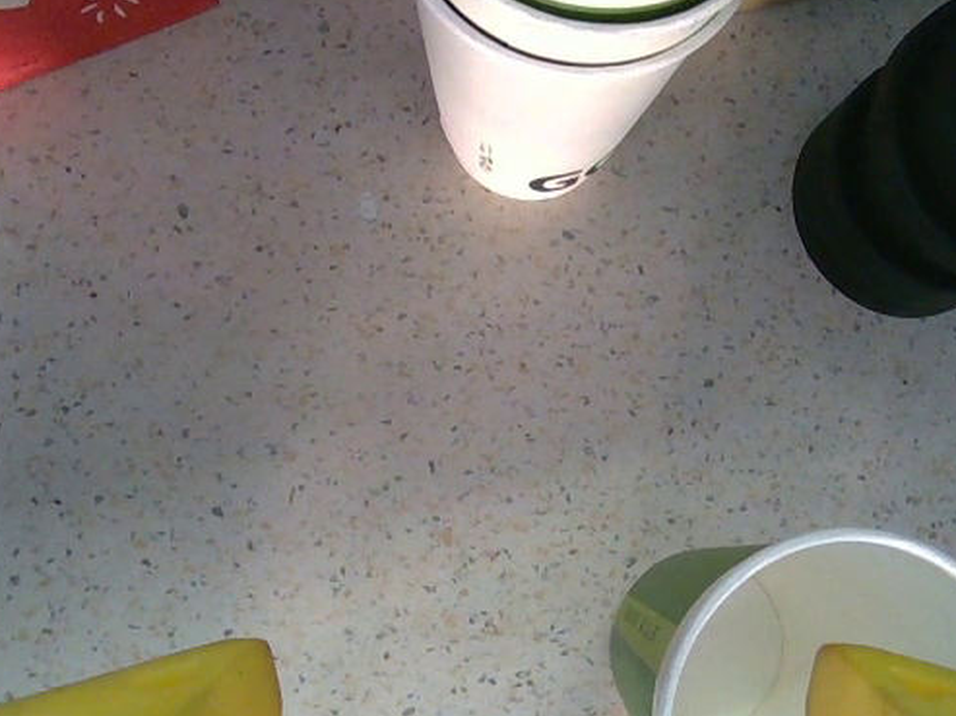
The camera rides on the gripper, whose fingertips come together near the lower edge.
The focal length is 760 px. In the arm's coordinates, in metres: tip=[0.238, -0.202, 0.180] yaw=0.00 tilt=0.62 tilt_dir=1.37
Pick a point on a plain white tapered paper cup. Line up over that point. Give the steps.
Plain white tapered paper cup: pixel (534, 125)
Where the gripper would land: (473, 572)
Error right in the picture ~ 0.009 m
Error up in the picture ~ 0.120 m
Picture right, in the arm's axes = (cos(yaw), sin(yaw)) = (cos(0.00), sin(0.00)) = (1.000, 0.000)
Picture up, in the arm's axes = (-sin(yaw), cos(yaw)) = (0.000, 1.000)
Move = error right * picture right + error up * picture up = 0.009 * (1.000, 0.000) + 0.120 * (0.000, 1.000) = (0.009, 0.120) m
Target = tip + move = (0.238, -0.202) + (0.009, 0.120) = (0.247, -0.082) m
Length of the move = sqrt(0.009**2 + 0.120**2) = 0.120 m
Lined up to begin with (within 0.02 m)? 0.120 >= 0.02, so no
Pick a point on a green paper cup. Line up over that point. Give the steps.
Green paper cup: pixel (701, 680)
Where the gripper would land: (473, 572)
Error right in the picture ~ 0.079 m
Error up in the picture ~ -0.037 m
Picture right, in the arm's axes = (cos(yaw), sin(yaw)) = (cos(0.00), sin(0.00)) = (1.000, 0.000)
Picture up, in the arm's axes = (-sin(yaw), cos(yaw)) = (0.000, 1.000)
Move = error right * picture right + error up * picture up = 0.079 * (1.000, 0.000) + (-0.037) * (0.000, 1.000) = (0.079, -0.037) m
Target = tip + move = (0.238, -0.202) + (0.079, -0.037) = (0.317, -0.239) m
Length of the move = sqrt(0.079**2 + (-0.037)**2) = 0.087 m
Lined up to begin with (within 0.02 m)? 0.087 >= 0.02, so no
